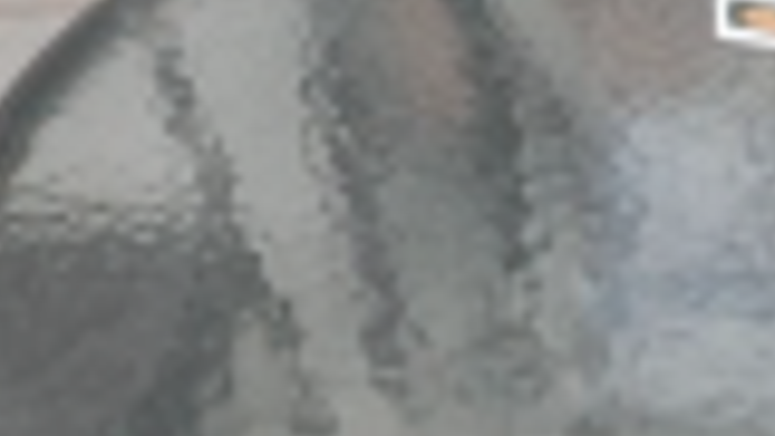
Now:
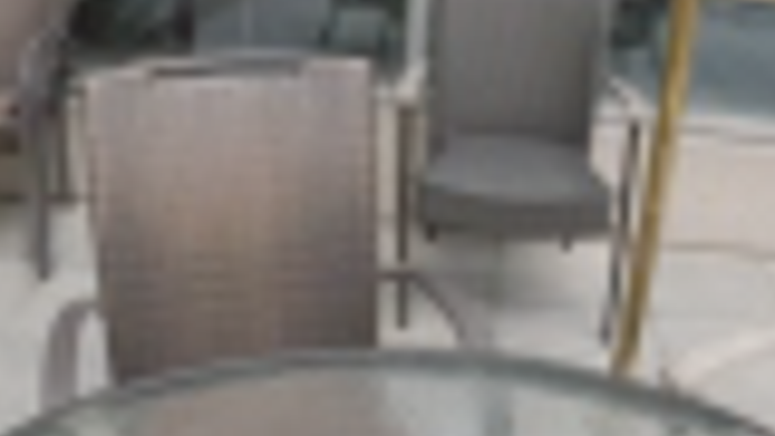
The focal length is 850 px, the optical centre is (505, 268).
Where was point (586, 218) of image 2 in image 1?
out of view
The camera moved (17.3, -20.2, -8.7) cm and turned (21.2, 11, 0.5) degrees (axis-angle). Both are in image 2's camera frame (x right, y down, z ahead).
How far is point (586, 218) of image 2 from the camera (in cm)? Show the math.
Match in image 1: out of view, so can't triangulate
Depth ~ 213.2 cm
